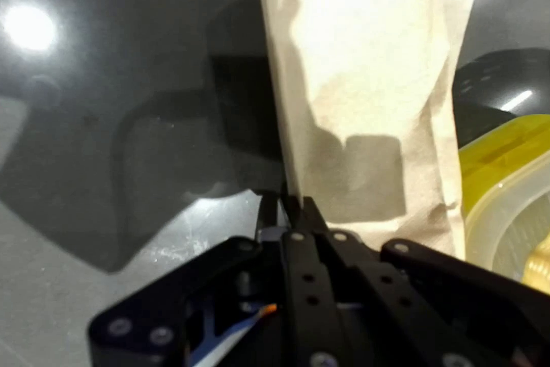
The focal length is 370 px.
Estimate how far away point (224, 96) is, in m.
0.188
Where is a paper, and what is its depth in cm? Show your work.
Position in the image: (363, 54)
Edge pixels: (279, 129), (454, 129)
Size in pixels = 454 - 279 = 175 px
Physical size ≈ 8.5 cm
Depth = focal length * physical size / size in pixels = 370 * 8.5 / 175 = 18.0 cm
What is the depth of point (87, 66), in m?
0.174
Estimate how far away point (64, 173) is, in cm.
18.6
